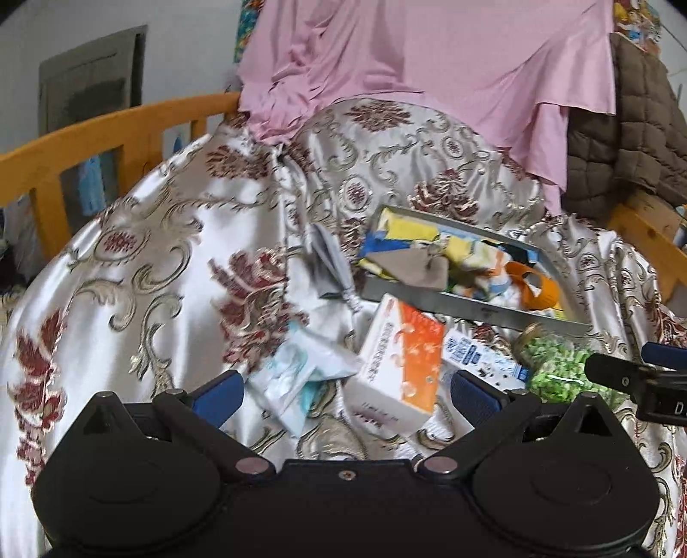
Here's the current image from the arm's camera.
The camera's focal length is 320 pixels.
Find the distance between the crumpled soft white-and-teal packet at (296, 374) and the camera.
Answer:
22.2 centimetres
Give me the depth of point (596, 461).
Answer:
4.9 centimetres
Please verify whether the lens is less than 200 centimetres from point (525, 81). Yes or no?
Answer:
yes
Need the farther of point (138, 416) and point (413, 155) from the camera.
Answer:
point (413, 155)
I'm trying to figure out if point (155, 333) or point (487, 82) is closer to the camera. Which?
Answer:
point (155, 333)
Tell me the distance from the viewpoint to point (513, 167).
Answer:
69.1 centimetres
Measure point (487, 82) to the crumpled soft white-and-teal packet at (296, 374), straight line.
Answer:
114.2 centimetres
